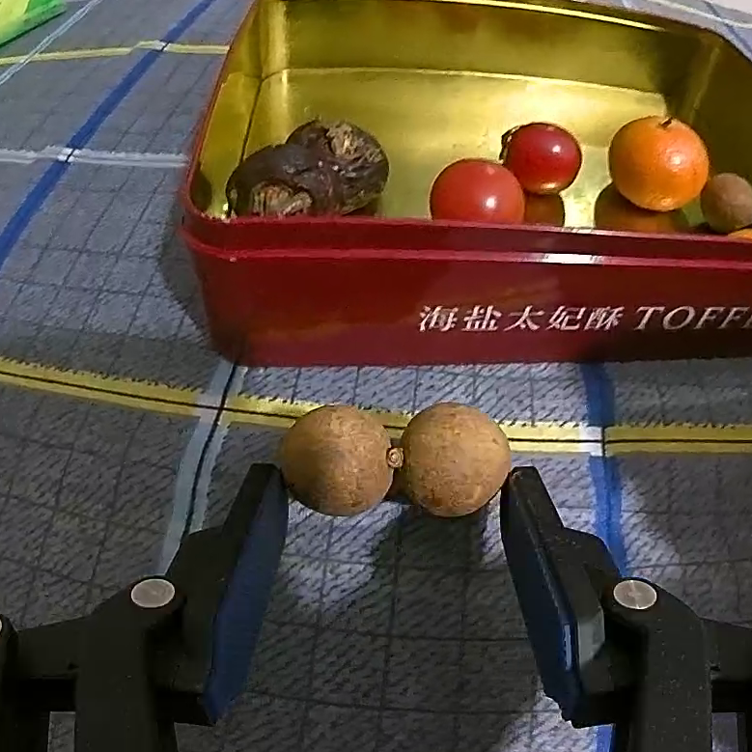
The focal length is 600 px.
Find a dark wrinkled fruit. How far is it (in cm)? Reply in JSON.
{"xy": [348, 144], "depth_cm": 19.0}
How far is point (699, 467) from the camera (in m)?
0.149
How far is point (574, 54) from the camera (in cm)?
27.2
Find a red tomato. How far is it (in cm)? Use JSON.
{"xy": [541, 153], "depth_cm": 20.5}
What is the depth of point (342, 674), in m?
0.113
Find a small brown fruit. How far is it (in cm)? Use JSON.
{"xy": [455, 449], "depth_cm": 11.2}
